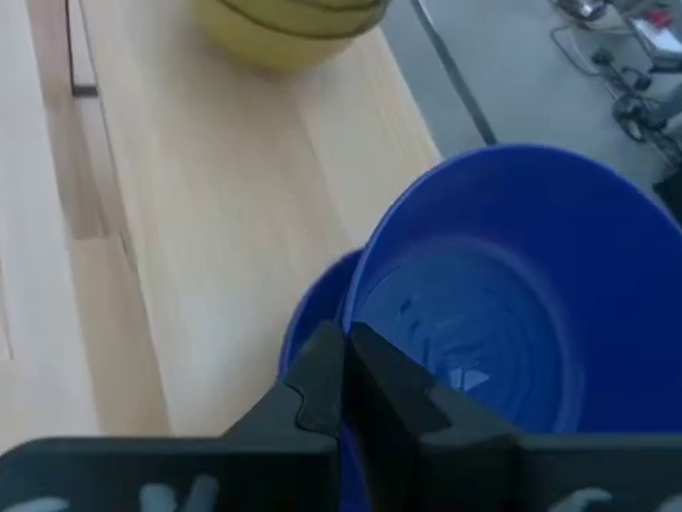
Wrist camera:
How long would a straight line from the blue bowl @ (539,300) to pixel (67,239) be? In centimeters, please. 31.7
Depth estimate for pixel (114,255), please. In centimeters, please. 33.6
Find the distance between the blue bowl @ (539,300) and the camera. In centimeters, please. 16.8
Measure how much further back pixel (67,239) is relative to pixel (576,255). In centimeters, please. 16.3
Say whether pixel (435,418) is located less than 10 cm from the camera that shot this. Write 1 for yes and 0 for no. 1
